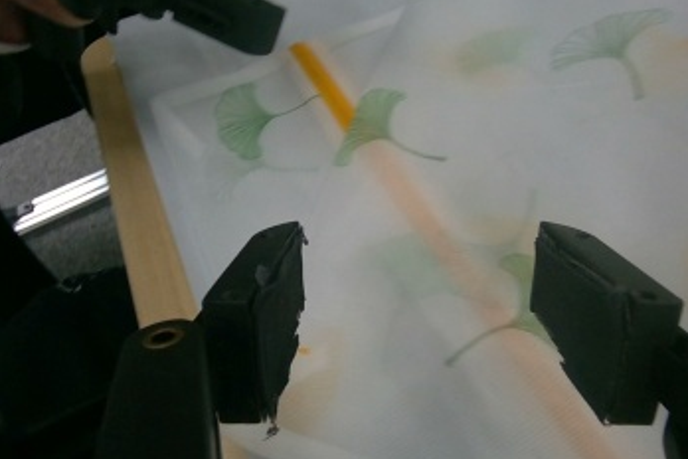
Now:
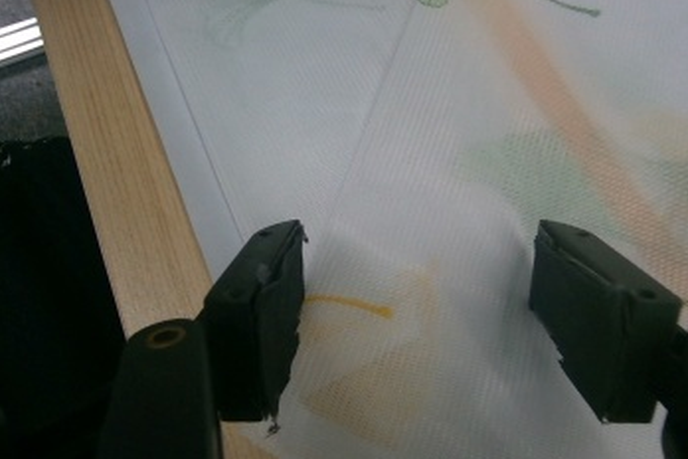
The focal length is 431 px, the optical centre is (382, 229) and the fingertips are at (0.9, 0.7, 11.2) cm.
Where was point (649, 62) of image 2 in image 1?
[477, 185]
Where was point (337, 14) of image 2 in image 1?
[287, 177]
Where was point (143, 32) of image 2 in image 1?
[173, 198]
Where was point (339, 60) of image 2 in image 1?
[287, 204]
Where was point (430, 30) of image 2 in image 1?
[340, 180]
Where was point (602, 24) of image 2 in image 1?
[447, 166]
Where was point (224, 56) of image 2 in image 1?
[221, 208]
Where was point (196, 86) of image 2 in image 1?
[203, 227]
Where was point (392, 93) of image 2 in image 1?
[317, 220]
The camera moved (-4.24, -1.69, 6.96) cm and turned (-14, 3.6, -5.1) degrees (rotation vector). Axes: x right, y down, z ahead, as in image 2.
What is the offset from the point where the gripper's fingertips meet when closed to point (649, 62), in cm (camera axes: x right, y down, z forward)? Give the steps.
Same point in image 1: (477, 185)
Lens distortion: small
With the camera's turn undone = (477, 185) rotated by (14, -3.6, 5.1) degrees = (462, 83)
Parallax in x = 462 − 649 = -187 px
Pixels from centre = 462 − 382 = 80 px
Depth = (focal length × move right − pixels from centre × move ahead) / parallax = (431 × (-4.24) − 80 × 6.96) / (-187) = (-1827.44 − 556.8) / (-187) = -2384.24 / (-187) = 12.7 cm
Right of the camera = (x − centre x) × depth / focal length = (649 − 382) × 12.7 / 431 = 7.9 cm
Down from the camera = (y − centre y) × depth / focal length = (62 − 229) × 12.7 / 431 = -4.9 cm
From the fingertips = (right, down, depth) − fingertips = (7.9, -4.9, 12.7) − (0.9, 0.7, 11.2) = (7.0, -5.6, 1.5) cm
Between the fingers? no
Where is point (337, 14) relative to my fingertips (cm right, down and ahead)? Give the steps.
Same point in image 1: (287, 177)
Lens distortion: small
With the camera's turn undone = (287, 177) rotated by (14, -3.6, 5.1) degrees = (261, 52)
Parallax in x = 261 − 337 = -76 px
Pixels from centre = 261 − 382 = -121 px
Depth = (focal length × move right − pixels from centre × move ahead) / parallax = (431 × (-4.24) − (-121) × 6.96) / (-76) = (-1827.44 − (-842.16)) / (-76) = -985.28 / (-76) = 13.0 cm
Right of the camera = (x − centre x) × depth / focal length = (337 − 382) × 13.0 / 431 = -1.4 cm
Down from the camera = (y − centre y) × depth / focal length = (14 − 229) × 13.0 / 431 = -6.5 cm
From the fingertips = (right, down, depth) − fingertips = (-1.4, -6.5, 13.0) − (0.9, 0.7, 11.2) = (-2.3, -7.2, 1.8) cm
Between the fingers? no
